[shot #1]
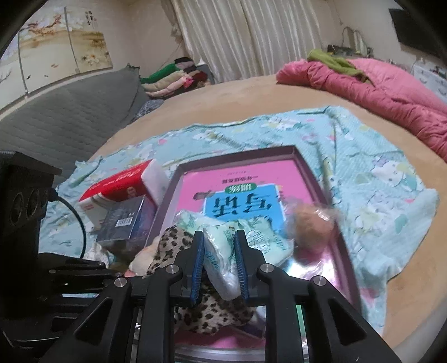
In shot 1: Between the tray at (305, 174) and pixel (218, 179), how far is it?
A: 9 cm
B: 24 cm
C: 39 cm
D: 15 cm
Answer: D
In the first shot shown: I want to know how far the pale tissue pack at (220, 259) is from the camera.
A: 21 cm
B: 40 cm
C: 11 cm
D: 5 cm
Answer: C
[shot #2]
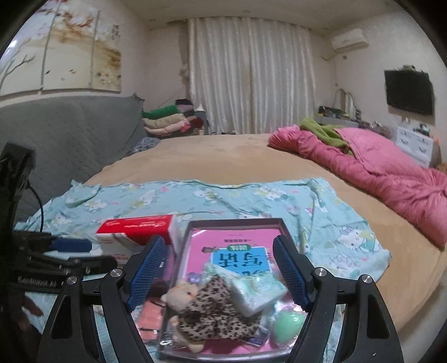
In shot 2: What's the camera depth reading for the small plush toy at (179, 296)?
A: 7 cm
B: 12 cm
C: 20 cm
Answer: C
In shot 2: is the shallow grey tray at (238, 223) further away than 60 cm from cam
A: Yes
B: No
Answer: B
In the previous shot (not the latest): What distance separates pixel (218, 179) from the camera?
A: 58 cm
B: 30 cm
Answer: B
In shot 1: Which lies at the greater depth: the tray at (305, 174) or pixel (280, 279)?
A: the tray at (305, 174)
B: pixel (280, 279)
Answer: A
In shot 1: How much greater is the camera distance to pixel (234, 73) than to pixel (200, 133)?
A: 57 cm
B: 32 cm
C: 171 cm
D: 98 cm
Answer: C
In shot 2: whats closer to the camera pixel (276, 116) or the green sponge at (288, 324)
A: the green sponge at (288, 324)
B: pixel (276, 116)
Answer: A
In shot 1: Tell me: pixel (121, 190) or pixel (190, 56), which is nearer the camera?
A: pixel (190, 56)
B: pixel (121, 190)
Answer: B
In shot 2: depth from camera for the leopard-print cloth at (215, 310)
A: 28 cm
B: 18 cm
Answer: B
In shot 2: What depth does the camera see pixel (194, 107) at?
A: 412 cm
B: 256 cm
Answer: B
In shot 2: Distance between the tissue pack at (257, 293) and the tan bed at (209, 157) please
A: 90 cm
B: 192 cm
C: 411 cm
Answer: A
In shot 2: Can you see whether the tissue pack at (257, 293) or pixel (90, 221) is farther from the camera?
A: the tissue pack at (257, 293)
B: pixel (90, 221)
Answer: B
